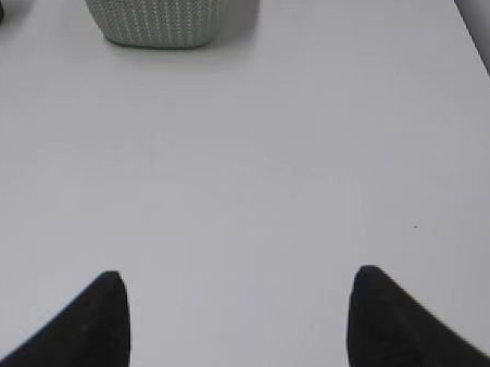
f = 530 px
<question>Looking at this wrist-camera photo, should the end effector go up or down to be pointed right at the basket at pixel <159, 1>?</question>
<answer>Up.</answer>
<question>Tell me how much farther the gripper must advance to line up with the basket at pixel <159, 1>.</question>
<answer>41.0 centimetres.</answer>
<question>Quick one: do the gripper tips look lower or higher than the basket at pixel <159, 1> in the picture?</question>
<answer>Lower.</answer>
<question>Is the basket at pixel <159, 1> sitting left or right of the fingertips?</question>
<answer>Left.</answer>
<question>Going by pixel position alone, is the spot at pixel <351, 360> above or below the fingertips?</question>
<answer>Below.</answer>
